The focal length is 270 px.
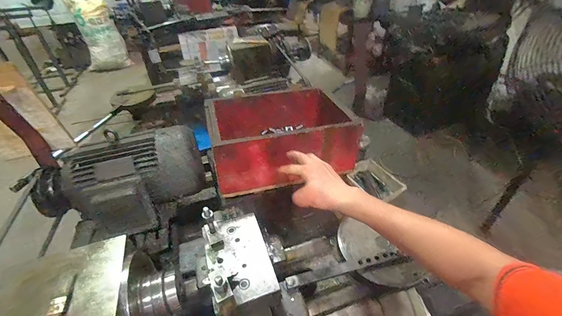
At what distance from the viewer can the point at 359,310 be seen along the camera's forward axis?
58.6cm

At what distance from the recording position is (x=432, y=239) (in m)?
0.373

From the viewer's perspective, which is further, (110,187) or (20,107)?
(20,107)

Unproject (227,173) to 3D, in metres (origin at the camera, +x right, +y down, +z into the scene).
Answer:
(-0.122, 0.035, 0.624)

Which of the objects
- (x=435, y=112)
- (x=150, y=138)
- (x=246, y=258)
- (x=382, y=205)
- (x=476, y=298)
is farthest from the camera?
(x=435, y=112)

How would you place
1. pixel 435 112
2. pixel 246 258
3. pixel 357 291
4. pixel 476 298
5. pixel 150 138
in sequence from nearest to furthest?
pixel 476 298, pixel 246 258, pixel 357 291, pixel 150 138, pixel 435 112

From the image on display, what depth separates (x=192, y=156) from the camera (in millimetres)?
693

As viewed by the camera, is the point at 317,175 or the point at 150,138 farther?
the point at 150,138

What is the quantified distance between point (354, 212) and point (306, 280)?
0.190 m

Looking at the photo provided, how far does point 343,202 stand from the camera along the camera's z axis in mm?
442

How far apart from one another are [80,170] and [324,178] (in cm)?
57.0

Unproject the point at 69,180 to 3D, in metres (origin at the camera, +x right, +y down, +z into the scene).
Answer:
(-0.491, 0.052, 0.634)

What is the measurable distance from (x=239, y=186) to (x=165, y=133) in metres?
0.237

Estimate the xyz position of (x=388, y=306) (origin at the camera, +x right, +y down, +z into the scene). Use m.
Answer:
(0.231, 0.322, 0.590)

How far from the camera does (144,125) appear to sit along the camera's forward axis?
1358mm

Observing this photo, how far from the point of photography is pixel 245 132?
85.8 centimetres

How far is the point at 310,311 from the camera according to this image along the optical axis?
50.9 cm

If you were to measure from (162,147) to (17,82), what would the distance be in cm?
38.5

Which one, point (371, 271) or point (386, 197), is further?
point (386, 197)

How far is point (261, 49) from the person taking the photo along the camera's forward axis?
1.381 metres

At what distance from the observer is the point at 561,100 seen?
535 millimetres

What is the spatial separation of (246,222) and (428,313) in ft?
1.476

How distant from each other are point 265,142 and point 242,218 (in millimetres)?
174
